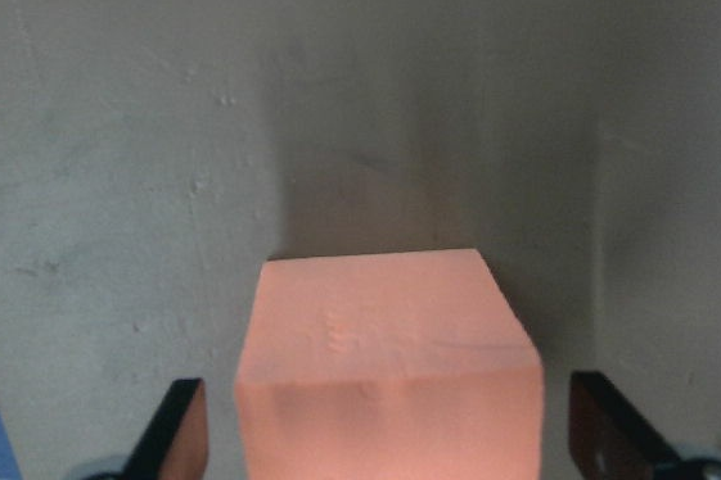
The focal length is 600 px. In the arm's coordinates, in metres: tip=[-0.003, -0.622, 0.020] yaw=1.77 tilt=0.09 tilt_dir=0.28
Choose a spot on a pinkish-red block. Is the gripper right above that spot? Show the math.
Pinkish-red block: pixel (390, 367)
Where the gripper would land: (378, 350)
Gap right in the picture: about -0.002 m
Gap up in the picture: about 0.027 m, ignoring height (the point only appears below the landing spot because of the viewpoint)
Picture right, in the arm's axes = (cos(yaw), sin(yaw)) = (cos(1.77), sin(1.77)) = (-0.198, 0.980)
Picture up, in the arm's axes = (-sin(yaw), cos(yaw)) = (-0.980, -0.198)
Move = gap right * picture right + gap up * picture up = -0.002 * (-0.198, 0.980) + 0.027 * (-0.980, -0.198) = (-0.026, -0.007) m
Target = tip + move = (-0.003, -0.622) + (-0.026, -0.007) = (-0.029, -0.629) m
Distance to move = sqrt((-0.026)^2 + (-0.007)^2) = 0.027 m
Lined up (within 0.02 m)? 0.027 >= 0.02, so no
